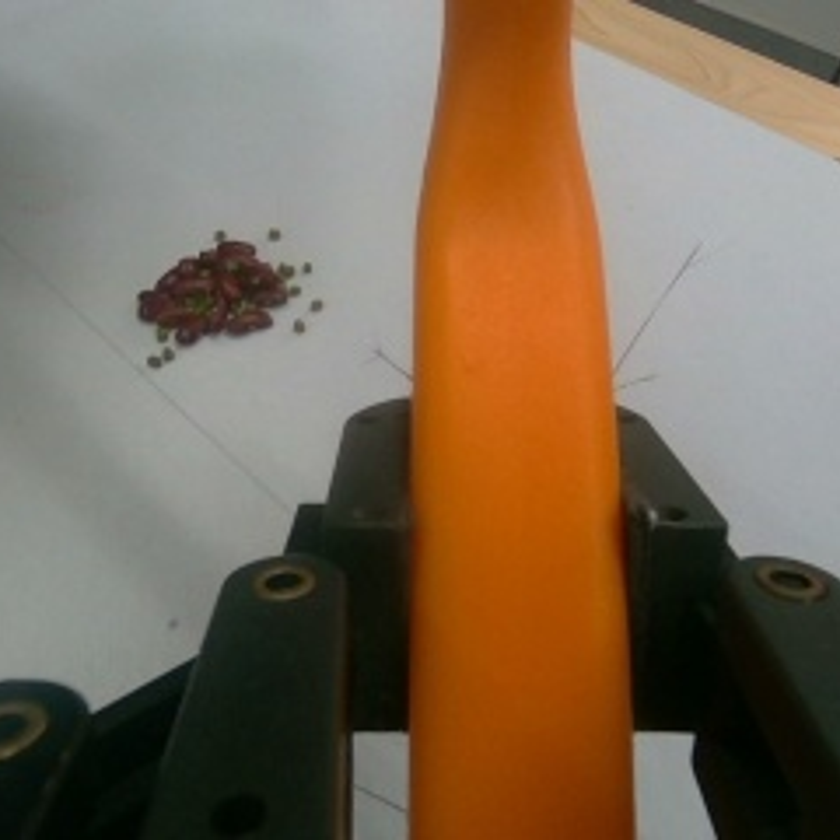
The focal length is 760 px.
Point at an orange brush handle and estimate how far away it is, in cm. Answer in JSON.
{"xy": [519, 705], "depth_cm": 7.4}
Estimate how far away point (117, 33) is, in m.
0.402
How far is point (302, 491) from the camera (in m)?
0.242
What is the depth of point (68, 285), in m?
0.295
